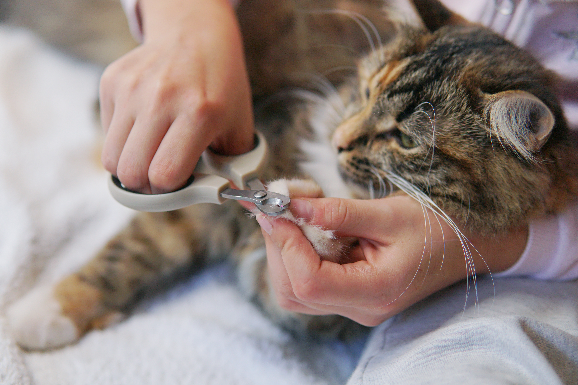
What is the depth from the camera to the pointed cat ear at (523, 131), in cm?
43.0
